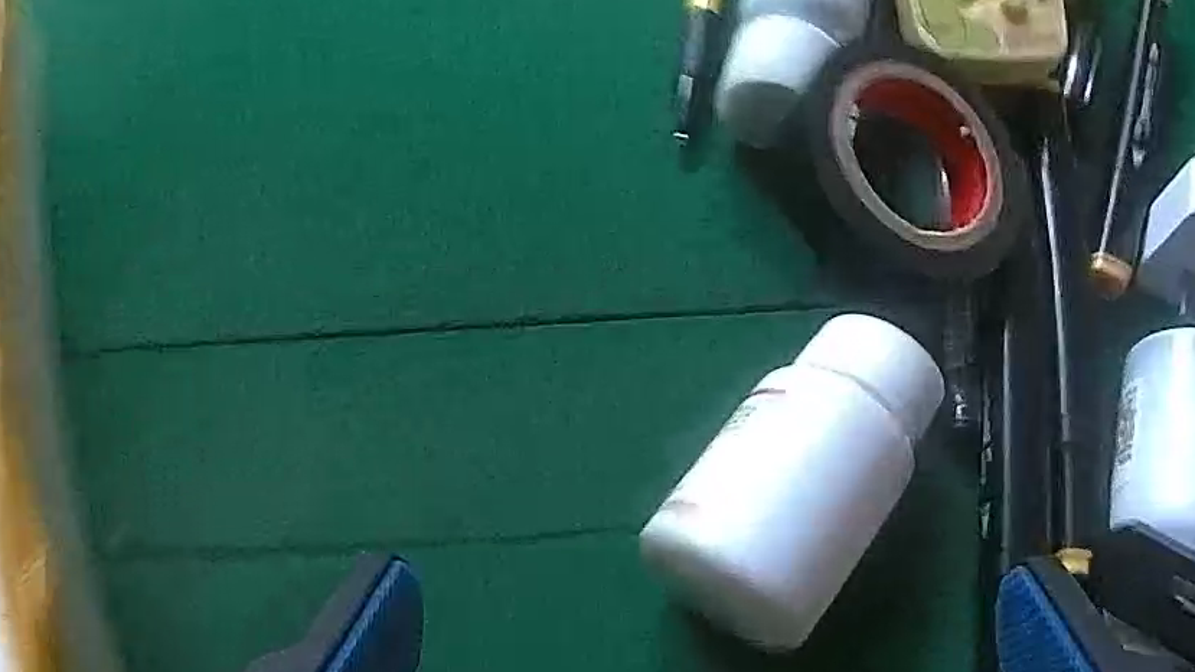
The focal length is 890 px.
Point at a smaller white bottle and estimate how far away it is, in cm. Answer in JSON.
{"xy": [796, 483], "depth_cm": 15.4}
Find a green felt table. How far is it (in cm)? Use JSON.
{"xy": [378, 137], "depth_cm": 20.4}
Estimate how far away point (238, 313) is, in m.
0.176
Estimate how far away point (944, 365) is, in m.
0.197
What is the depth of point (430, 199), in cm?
19.8
